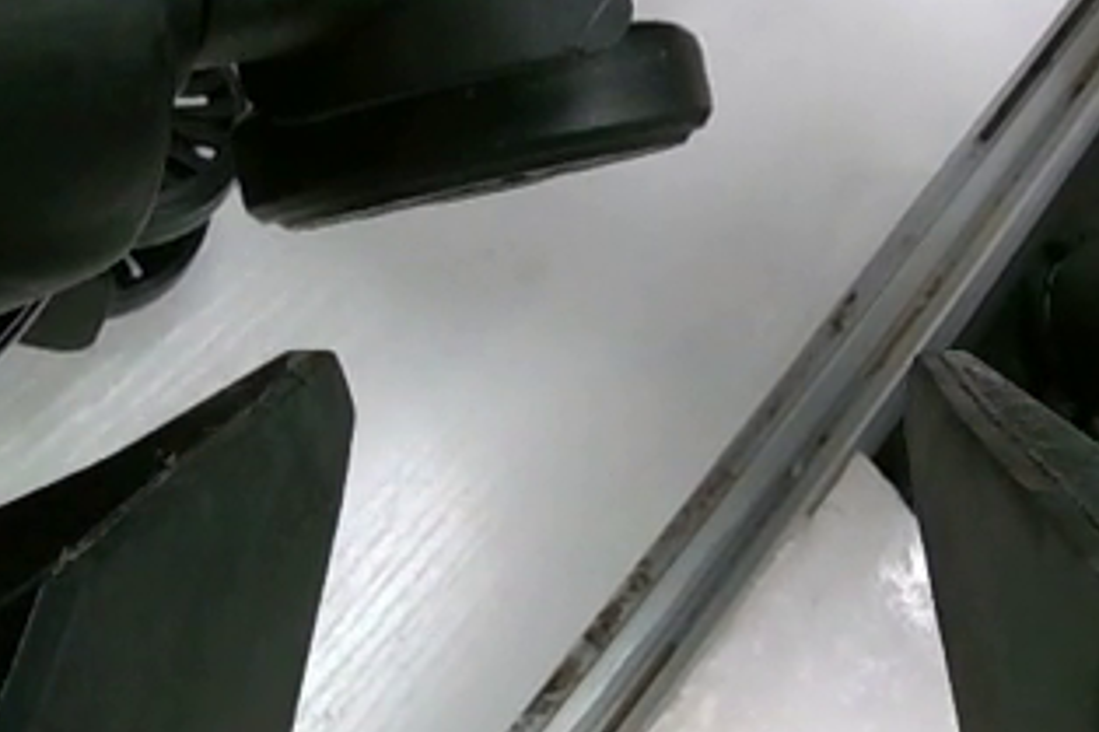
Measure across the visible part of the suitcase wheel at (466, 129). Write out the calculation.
True size ≈ 4.6 cm
Edges: (243, 179), (705, 76)
Apparent size = √((705 − 243)² + (179 − 76)²) = 473 px
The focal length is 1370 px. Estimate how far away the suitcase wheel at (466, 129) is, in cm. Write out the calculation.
Distance from the camera = focal length × true size ÷ apparent size = 1370 × 4.6 ÷ 473 = 13.3 cm
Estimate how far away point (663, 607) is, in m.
0.342
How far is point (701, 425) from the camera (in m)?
0.361
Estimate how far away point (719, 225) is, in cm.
37.8
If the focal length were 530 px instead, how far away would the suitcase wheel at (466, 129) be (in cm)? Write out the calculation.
Distance from the camera = focal length × true size ÷ apparent size = 530 × 4.6 ÷ 473 = 5.2 cm
